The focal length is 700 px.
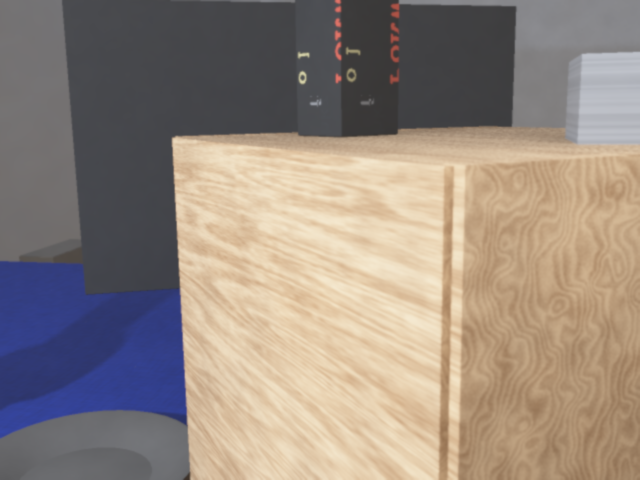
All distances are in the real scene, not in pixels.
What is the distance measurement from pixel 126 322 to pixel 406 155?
35.31 inches

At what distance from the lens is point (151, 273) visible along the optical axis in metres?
0.90

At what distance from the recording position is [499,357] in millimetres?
213

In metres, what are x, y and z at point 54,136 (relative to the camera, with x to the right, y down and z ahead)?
(-1.439, -0.561, 3.769)

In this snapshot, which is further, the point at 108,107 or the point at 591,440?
the point at 108,107

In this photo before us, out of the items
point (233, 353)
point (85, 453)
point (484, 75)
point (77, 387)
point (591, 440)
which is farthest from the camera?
point (484, 75)

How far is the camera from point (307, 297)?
28.9cm

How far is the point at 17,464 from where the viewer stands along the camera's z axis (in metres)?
0.62

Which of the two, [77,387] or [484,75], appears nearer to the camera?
[77,387]

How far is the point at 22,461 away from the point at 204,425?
278 mm

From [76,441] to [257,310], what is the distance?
41.3 centimetres

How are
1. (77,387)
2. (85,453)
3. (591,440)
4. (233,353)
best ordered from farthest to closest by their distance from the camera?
(77,387) → (85,453) → (233,353) → (591,440)

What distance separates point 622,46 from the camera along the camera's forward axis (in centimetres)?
280.9

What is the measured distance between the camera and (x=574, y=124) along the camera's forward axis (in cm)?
31.2

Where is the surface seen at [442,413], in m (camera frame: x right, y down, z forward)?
(0.038, 0.053, 0.213)

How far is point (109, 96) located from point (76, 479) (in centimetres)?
45.8

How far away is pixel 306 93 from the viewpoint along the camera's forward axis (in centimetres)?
42.7

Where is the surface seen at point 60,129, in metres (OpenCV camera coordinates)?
(-1.417, -0.603, 3.795)

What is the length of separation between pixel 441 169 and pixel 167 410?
621 millimetres

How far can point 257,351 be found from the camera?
1.139 ft

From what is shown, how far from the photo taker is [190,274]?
440mm

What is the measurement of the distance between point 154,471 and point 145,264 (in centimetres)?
34.0

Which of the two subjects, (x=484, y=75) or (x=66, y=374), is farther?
(x=484, y=75)
